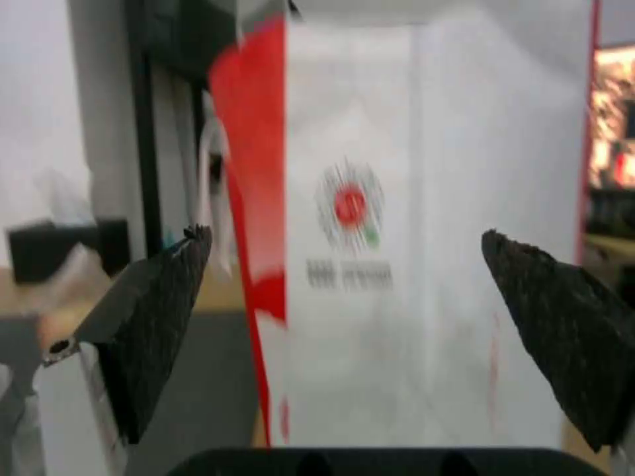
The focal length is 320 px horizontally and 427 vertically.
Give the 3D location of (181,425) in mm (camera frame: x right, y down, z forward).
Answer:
(-157, 162, 365)

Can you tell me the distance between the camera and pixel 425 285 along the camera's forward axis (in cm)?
22.0

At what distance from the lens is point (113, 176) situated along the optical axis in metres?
0.939

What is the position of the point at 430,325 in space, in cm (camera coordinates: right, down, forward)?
(7.7, 4.6, 22.0)

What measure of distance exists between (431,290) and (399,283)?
0.022 meters

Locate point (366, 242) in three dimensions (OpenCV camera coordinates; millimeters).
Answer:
(33, 3, 223)

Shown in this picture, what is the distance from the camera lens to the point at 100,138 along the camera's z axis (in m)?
0.878

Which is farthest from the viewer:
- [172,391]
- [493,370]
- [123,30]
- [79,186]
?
[123,30]

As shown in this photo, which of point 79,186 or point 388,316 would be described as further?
point 79,186

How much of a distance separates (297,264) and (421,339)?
95 mm

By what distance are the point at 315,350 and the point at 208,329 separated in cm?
37.3

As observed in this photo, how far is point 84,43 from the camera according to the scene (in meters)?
0.811

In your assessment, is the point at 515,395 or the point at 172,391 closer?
the point at 515,395

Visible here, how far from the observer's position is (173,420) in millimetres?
371

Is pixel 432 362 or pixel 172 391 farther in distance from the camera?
pixel 172 391

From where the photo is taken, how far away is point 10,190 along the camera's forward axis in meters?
0.820

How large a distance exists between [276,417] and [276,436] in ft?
0.040

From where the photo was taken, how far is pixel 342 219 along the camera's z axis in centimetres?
22.3

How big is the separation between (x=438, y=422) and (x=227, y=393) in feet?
0.934

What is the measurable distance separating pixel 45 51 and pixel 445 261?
998 millimetres

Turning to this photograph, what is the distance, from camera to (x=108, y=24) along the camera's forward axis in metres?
0.890

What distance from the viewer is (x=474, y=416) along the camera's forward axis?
0.220 metres

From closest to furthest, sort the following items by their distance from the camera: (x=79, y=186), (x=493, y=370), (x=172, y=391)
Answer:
1. (x=493, y=370)
2. (x=172, y=391)
3. (x=79, y=186)
